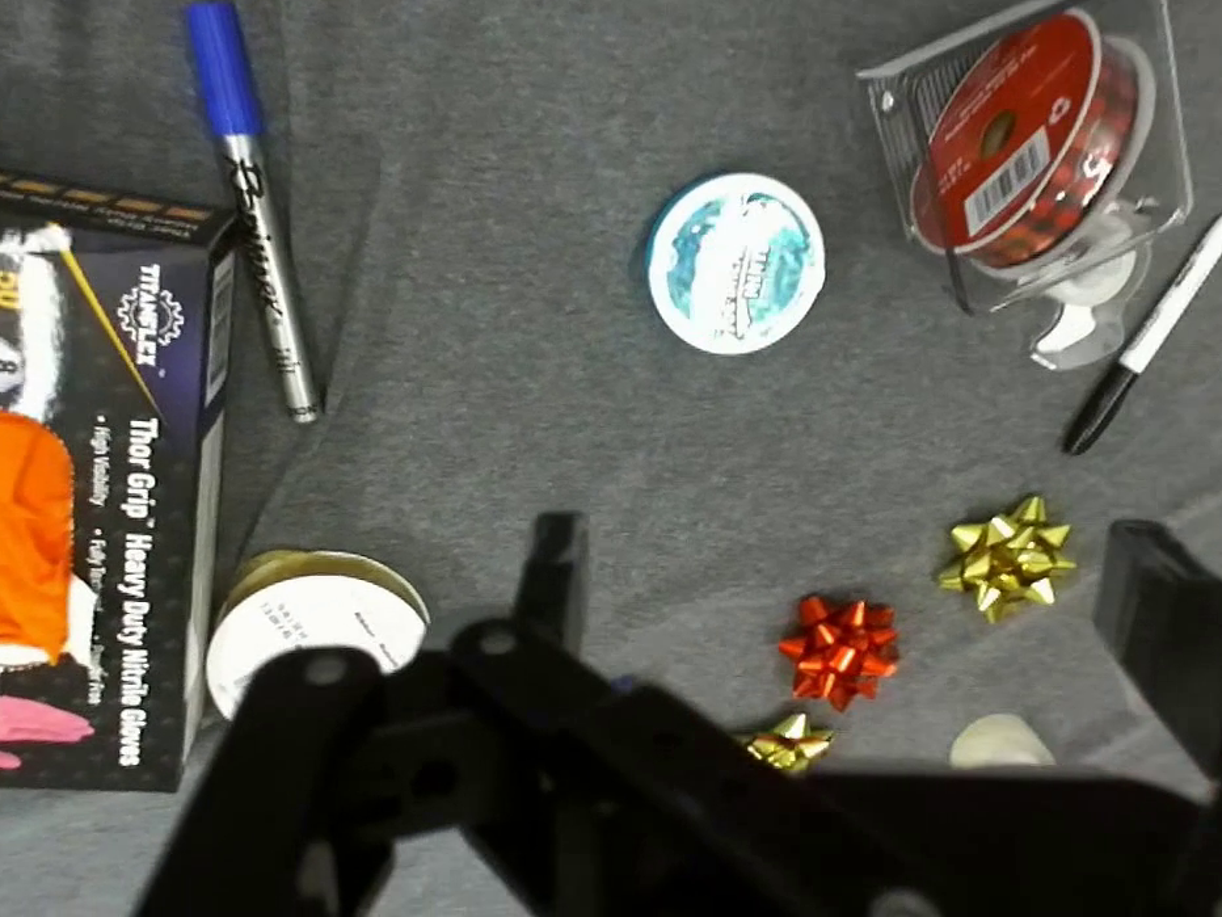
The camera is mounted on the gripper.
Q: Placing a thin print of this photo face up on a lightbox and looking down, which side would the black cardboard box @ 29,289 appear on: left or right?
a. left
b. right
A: a. left
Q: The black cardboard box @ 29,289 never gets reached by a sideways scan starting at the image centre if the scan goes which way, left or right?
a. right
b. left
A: a. right
